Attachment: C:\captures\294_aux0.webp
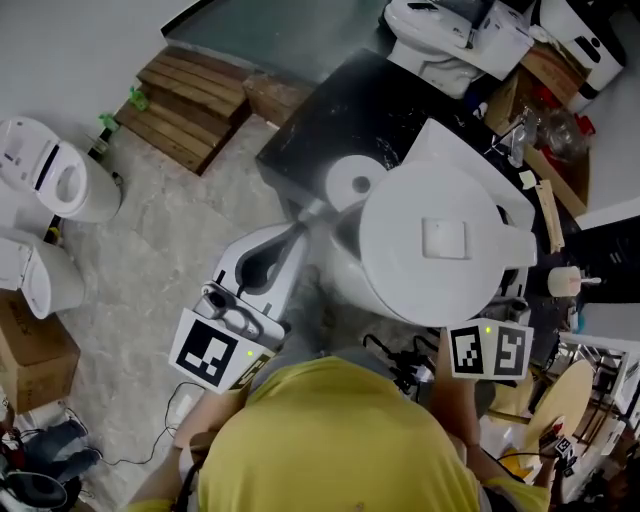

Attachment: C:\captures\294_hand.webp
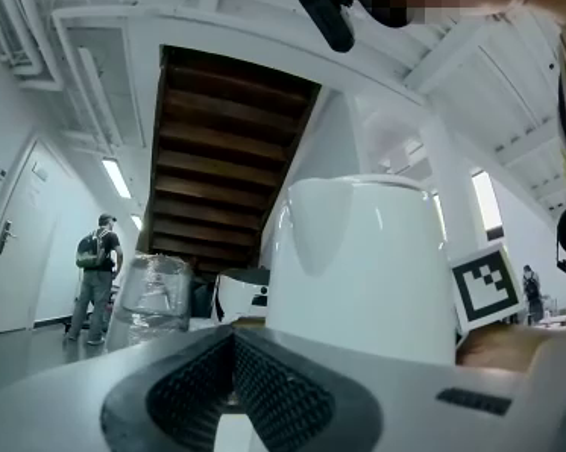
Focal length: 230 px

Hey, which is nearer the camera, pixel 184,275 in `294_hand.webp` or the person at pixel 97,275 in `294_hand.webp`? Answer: Pixel 184,275 in `294_hand.webp`.
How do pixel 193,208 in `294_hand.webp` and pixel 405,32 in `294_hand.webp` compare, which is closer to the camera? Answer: Pixel 405,32 in `294_hand.webp`.
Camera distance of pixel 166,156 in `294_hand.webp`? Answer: 6.2 ft.
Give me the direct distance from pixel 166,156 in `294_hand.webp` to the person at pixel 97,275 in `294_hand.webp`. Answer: 5.5 ft.
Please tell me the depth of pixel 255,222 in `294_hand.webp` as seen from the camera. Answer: 8.6 ft.
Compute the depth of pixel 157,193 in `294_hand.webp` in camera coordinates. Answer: 7.1 ft.
